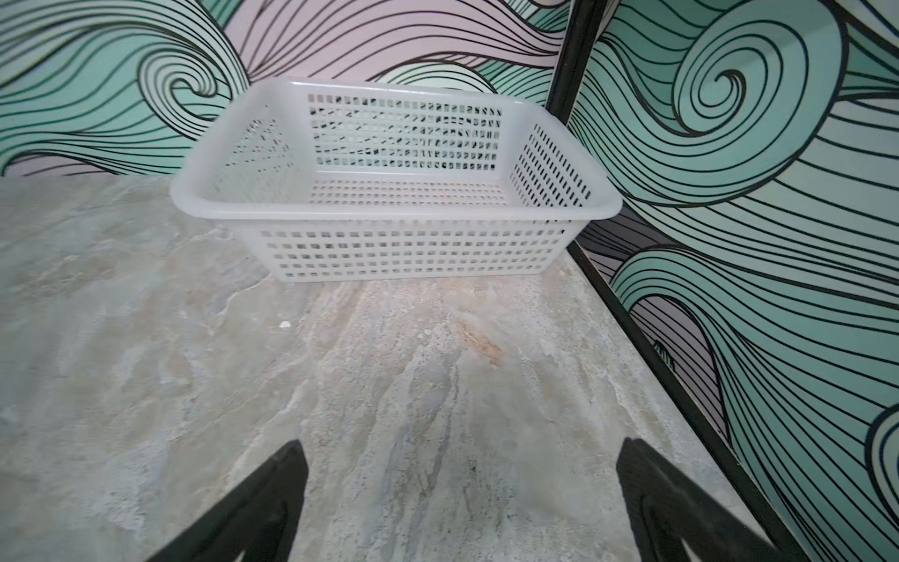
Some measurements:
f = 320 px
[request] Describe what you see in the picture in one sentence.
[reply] An empty white plastic basket with slotted sides sits on a marbled stone-look surface, with swirling teal, lilac and black line patterns behind it and to the right, and two dark gripper fingers at the bottom edge.
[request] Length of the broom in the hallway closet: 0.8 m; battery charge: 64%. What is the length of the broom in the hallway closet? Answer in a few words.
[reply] 0.8 m
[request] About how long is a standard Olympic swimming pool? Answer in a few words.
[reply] 50 metres
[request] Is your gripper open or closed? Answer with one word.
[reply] Open
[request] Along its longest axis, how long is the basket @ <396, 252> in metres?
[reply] 0.347
